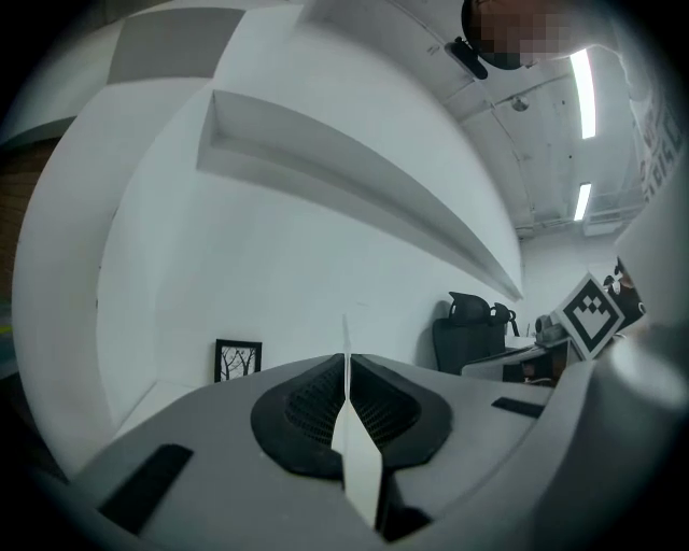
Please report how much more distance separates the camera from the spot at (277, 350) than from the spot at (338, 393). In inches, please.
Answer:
11.6 inches
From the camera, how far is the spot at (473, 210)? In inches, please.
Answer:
31.3 inches
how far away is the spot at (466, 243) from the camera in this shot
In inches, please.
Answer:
35.0 inches
